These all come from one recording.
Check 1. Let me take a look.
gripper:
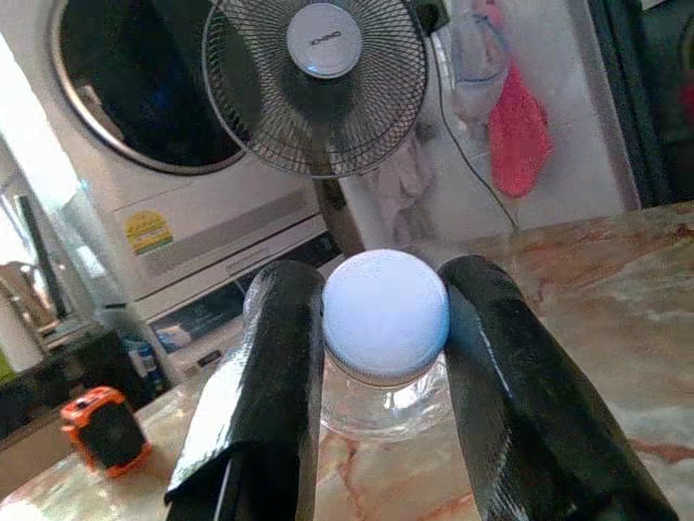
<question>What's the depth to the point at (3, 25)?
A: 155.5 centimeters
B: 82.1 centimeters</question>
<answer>B</answer>
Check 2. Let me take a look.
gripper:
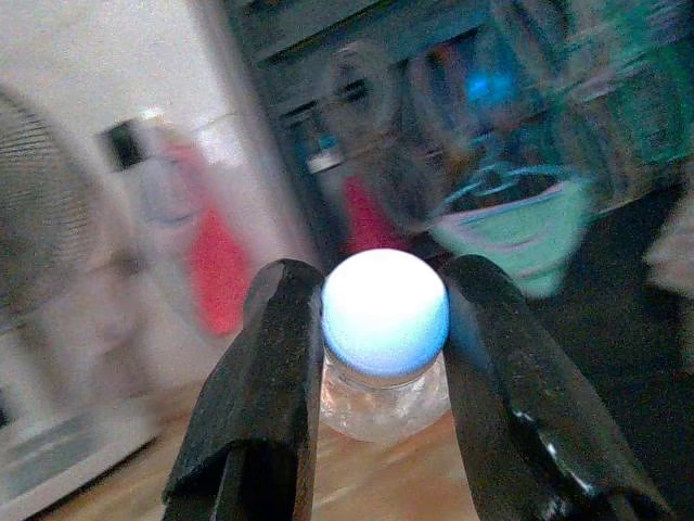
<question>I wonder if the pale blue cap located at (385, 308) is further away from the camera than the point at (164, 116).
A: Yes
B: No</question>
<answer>B</answer>
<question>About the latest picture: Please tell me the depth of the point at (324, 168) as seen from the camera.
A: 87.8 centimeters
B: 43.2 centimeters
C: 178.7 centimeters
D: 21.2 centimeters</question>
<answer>A</answer>
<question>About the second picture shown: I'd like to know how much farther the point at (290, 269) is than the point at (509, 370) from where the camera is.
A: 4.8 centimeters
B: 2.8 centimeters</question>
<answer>B</answer>
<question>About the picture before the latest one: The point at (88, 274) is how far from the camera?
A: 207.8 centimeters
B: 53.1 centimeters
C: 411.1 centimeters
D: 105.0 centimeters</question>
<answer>D</answer>
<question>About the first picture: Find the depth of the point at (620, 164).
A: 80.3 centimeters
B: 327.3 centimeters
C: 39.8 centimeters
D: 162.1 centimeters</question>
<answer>A</answer>
